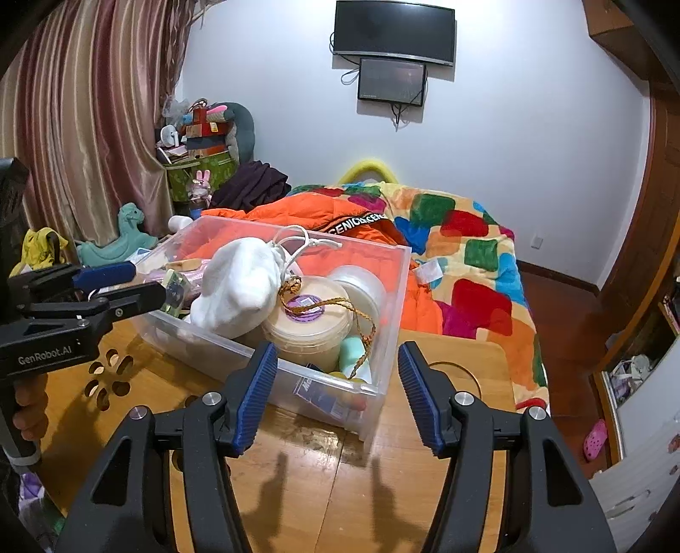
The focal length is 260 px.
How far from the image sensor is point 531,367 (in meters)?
0.388

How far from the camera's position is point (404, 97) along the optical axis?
3.994 ft

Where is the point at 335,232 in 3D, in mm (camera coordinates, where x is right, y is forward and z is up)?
(1, 397, 76)

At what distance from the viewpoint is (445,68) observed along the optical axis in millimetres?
1075

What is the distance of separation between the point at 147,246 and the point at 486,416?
6.498 feet

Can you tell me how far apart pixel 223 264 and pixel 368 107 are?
1.643 m

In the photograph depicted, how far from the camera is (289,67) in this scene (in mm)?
1306

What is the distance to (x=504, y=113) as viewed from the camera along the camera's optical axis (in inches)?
43.69

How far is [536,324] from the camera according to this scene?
1.212m

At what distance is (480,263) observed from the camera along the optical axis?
59.9cm

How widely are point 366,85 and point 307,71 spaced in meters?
0.426

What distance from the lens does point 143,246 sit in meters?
1.450

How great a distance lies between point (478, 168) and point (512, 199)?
334 millimetres

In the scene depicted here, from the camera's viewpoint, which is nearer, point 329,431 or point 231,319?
point 231,319

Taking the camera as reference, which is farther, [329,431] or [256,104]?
[256,104]

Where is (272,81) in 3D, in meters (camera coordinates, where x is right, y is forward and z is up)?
(-0.431, 1.386, 1.384)

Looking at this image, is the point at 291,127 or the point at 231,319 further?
the point at 291,127
